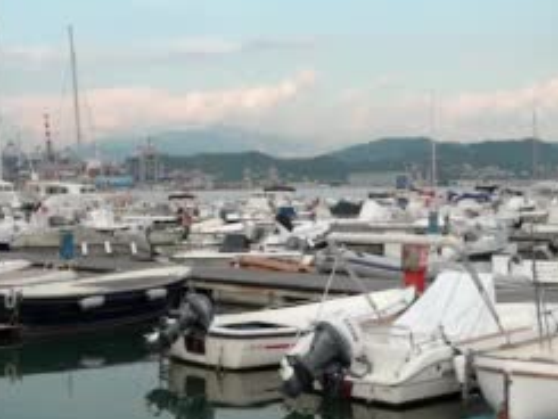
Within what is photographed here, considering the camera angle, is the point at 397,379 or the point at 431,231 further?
the point at 431,231

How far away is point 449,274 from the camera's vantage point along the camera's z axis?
56.9 ft

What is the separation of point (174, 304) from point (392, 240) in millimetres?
11474

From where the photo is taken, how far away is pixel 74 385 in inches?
687

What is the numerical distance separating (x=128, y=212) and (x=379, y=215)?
14.3m

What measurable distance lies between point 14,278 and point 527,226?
3167cm

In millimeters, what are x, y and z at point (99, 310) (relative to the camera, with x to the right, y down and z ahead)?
(-3903, 2216, 21960)

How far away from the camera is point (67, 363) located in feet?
63.4

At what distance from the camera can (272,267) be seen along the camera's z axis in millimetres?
29028

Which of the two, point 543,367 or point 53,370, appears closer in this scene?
point 543,367

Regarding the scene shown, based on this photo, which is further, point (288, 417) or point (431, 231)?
point (431, 231)

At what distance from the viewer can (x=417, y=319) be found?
16657 millimetres

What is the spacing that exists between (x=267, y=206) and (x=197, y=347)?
40073 mm

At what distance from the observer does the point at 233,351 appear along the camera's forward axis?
17.6 meters

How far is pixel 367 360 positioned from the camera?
15419 mm

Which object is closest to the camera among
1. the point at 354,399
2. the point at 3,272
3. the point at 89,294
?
the point at 354,399

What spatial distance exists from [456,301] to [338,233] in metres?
20.2

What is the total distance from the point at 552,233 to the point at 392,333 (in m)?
32.2

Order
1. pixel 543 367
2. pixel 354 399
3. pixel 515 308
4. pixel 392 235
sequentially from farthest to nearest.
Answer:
pixel 392 235 > pixel 515 308 > pixel 354 399 > pixel 543 367

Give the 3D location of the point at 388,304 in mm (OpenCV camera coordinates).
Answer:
(1990, 1752, 19542)

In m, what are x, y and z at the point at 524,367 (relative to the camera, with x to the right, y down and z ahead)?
(2.97, 1.93, 13.14)

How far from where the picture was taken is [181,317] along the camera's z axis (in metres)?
17.9

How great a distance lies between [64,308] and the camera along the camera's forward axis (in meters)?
21.3
